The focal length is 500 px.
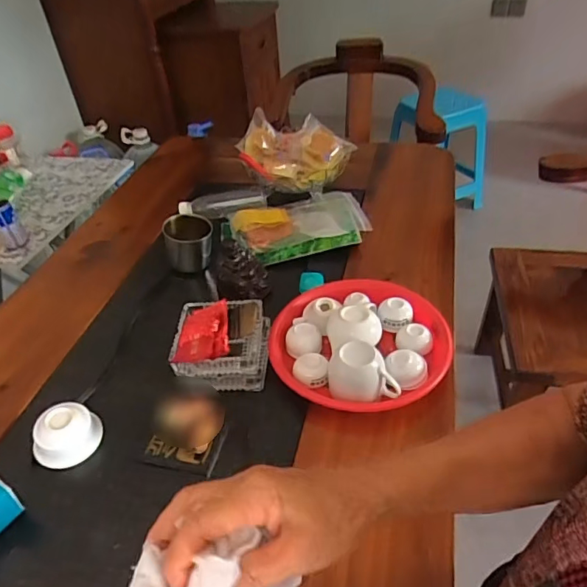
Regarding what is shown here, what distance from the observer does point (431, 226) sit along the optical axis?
1.00 m

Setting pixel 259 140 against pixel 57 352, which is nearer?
pixel 57 352

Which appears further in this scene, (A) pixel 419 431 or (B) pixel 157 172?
(B) pixel 157 172

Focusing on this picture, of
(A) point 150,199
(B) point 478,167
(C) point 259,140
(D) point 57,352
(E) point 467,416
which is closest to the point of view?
(D) point 57,352

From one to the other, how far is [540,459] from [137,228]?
0.91 meters

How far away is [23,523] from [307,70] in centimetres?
158.8

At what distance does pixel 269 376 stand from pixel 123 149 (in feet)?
5.25

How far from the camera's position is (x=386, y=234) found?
93.3 centimetres

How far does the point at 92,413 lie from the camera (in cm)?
67.6

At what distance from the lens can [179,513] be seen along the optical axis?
0.30m

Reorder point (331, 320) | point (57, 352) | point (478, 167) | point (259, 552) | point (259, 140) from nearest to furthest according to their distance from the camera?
point (259, 552)
point (331, 320)
point (57, 352)
point (259, 140)
point (478, 167)

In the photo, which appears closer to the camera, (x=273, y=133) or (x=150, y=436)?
(x=150, y=436)

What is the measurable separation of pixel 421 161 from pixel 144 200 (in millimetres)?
637

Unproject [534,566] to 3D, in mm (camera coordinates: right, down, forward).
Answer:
(136, 155, 283)

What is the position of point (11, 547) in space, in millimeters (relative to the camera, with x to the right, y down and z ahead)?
(-319, 287, 565)

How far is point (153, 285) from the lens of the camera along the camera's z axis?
0.86m

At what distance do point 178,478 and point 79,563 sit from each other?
0.436 feet

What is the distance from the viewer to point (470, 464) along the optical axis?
0.32 metres

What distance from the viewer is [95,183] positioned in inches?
59.24

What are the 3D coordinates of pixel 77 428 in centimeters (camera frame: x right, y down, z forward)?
(-27.8, 17.3, 64.3)

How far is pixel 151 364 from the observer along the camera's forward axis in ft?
2.46

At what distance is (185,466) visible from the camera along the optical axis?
61.9 cm

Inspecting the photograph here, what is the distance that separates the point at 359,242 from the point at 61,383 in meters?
0.54
